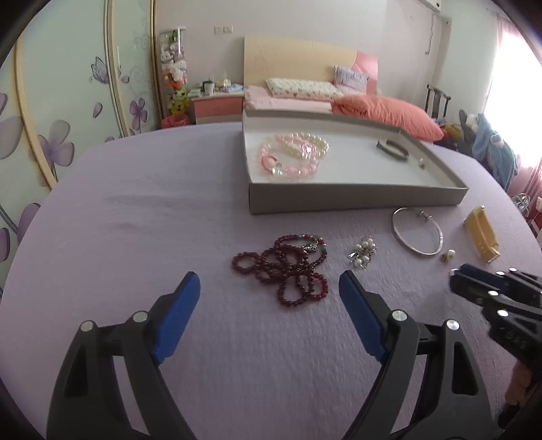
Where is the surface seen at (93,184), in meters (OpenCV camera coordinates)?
(-0.253, -0.052, 0.213)

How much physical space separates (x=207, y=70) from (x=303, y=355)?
2.226 metres

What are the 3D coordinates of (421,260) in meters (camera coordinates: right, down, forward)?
(0.148, 0.038, 0.161)

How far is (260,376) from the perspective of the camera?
0.323 ft

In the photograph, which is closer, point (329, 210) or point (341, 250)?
point (341, 250)

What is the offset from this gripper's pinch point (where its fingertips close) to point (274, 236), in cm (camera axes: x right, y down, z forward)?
(0.4, -2.2, 4.2)

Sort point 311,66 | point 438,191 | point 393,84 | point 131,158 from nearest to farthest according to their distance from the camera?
point 438,191 → point 131,158 → point 311,66 → point 393,84

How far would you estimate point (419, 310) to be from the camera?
126 millimetres

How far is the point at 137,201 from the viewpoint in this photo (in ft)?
0.630

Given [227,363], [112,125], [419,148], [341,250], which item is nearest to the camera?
[227,363]

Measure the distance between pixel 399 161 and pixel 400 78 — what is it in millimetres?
2701

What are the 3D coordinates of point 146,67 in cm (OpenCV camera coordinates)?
(-110.0, -136.0, 120.9)

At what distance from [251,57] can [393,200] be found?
2040 mm

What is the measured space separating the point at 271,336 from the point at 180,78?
2082mm

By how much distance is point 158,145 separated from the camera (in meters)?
0.280

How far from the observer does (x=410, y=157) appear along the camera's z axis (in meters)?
0.310

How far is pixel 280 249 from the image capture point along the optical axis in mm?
158

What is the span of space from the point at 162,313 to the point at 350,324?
11.7 cm

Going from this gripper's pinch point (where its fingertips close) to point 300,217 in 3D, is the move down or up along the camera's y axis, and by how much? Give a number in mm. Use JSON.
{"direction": "up", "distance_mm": 38}

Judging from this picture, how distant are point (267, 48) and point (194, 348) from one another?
86.35 inches

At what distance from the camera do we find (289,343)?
0.114 metres

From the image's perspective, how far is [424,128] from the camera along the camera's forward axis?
975 millimetres

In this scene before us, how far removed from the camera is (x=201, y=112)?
1.607 metres

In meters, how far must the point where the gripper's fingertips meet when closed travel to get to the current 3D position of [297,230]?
0.060

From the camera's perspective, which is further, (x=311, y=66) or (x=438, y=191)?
(x=311, y=66)

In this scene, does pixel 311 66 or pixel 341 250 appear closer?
pixel 341 250

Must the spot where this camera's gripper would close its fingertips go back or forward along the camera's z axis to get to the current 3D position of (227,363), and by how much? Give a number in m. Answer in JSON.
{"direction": "back", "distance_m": 0.028}
